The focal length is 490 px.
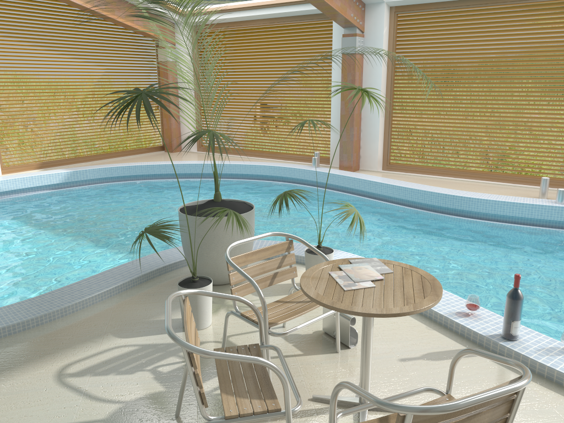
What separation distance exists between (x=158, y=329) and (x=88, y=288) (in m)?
0.89

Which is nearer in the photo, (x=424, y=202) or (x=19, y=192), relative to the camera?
(x=424, y=202)

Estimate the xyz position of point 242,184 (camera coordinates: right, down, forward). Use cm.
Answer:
(-79, -54, 968)

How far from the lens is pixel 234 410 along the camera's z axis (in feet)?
6.71

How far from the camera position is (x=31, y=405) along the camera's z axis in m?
2.66

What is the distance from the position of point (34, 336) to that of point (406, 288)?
2.58 metres

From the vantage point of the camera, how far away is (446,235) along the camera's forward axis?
21.0 feet

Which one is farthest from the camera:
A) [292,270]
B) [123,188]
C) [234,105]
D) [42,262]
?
[234,105]

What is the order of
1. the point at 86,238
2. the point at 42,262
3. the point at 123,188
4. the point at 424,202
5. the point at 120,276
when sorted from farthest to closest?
the point at 123,188 → the point at 424,202 → the point at 86,238 → the point at 42,262 → the point at 120,276

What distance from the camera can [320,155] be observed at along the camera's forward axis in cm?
1710

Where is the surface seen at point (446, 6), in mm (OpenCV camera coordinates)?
(2798, -3483, 8314)

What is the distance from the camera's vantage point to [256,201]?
8.28 metres

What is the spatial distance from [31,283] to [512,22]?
8.04 metres

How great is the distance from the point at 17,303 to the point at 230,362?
7.17 ft

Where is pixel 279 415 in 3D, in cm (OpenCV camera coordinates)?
(-1, 85, 204)

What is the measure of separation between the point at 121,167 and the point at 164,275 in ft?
19.7

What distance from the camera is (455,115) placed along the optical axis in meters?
8.85

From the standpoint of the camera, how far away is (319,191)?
8.96 m

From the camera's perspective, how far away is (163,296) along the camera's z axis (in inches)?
158

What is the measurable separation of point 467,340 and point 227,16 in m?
9.35

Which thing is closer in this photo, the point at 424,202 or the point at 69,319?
the point at 69,319

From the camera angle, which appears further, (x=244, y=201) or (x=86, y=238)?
(x=86, y=238)

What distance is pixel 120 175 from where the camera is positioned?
986 centimetres
